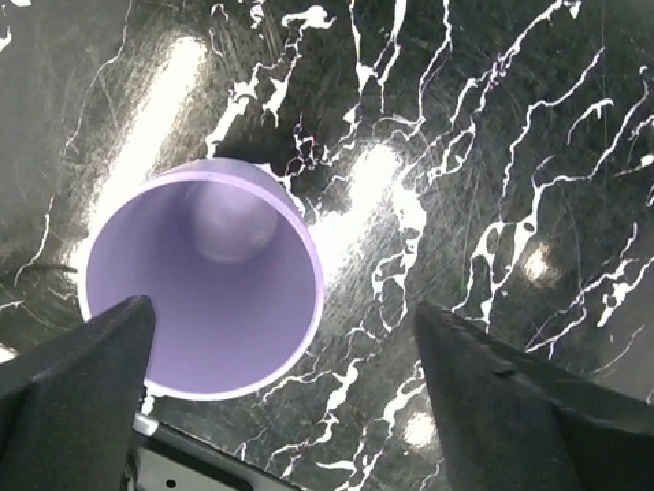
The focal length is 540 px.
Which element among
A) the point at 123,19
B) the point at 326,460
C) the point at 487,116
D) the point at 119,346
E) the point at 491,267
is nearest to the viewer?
the point at 119,346

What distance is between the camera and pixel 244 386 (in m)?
0.178

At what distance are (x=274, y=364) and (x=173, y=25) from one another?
0.162m

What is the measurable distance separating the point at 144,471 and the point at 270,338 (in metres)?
0.169

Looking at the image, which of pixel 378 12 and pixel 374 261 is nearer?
pixel 378 12

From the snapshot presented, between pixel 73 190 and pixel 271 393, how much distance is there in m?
0.152

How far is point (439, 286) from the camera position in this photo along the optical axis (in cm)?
28.8

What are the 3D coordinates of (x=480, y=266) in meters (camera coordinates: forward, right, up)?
(0.286, 0.081, -0.011)

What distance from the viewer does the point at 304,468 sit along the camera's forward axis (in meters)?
0.315

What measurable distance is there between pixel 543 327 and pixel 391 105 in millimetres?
148

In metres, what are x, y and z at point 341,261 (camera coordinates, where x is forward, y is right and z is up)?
(0.279, 0.007, -0.009)

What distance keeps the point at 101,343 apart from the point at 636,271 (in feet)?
0.929

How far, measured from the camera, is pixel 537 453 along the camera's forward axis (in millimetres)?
80

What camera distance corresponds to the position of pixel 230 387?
179mm

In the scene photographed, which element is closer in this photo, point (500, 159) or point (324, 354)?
point (500, 159)

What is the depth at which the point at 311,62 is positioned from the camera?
25.0 centimetres

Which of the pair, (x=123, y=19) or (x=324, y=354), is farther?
(x=324, y=354)

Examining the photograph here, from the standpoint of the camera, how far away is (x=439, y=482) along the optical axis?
325 mm

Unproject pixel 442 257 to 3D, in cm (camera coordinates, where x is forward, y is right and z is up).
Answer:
(28.3, 6.0, -0.7)

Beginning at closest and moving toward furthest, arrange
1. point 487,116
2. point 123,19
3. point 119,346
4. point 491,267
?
point 119,346 → point 123,19 → point 487,116 → point 491,267

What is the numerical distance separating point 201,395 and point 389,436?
169mm

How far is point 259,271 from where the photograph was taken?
0.829 ft

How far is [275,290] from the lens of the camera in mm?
219
